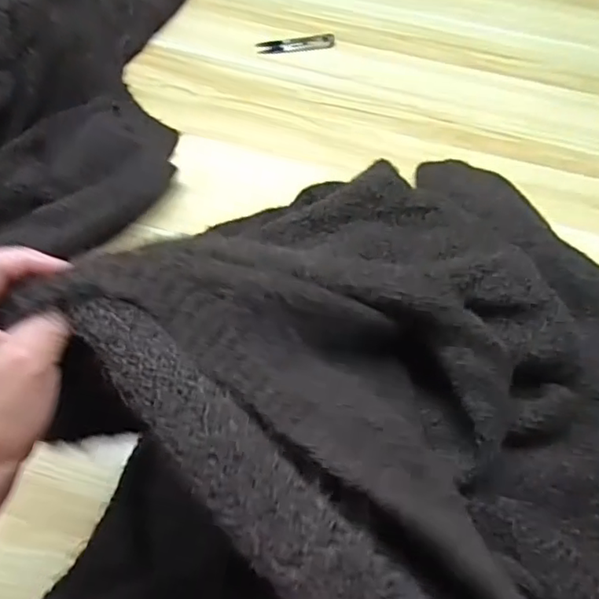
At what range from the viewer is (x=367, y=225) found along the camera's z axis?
21.60 inches

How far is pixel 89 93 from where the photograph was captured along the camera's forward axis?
0.68 m

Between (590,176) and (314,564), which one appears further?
(590,176)

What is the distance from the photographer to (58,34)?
64.3 cm

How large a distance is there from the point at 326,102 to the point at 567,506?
522mm

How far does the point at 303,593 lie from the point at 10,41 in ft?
1.99

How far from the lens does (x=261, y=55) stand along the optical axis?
2.531 feet

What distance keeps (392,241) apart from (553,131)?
0.33 meters

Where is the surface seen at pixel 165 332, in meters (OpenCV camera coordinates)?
(-0.067, 0.016, 0.300)

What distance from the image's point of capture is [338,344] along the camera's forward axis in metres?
0.41

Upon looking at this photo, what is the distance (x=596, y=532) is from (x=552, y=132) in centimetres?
47.2

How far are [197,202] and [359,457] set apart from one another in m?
0.41

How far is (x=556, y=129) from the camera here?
2.397 feet

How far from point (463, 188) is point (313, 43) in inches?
12.96

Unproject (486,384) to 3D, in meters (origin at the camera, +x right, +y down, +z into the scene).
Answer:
(0.142, 0.064, 0.454)

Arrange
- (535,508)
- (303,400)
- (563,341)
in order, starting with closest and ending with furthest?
(303,400), (535,508), (563,341)

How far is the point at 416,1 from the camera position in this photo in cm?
81.9

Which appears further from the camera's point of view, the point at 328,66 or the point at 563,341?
the point at 328,66

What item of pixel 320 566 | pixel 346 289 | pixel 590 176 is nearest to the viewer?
pixel 320 566

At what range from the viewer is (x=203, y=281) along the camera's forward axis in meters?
0.34

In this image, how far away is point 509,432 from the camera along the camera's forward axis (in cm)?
47.7

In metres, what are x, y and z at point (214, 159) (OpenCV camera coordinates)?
(-0.098, -0.162, 0.688)

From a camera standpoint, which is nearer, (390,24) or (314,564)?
(314,564)
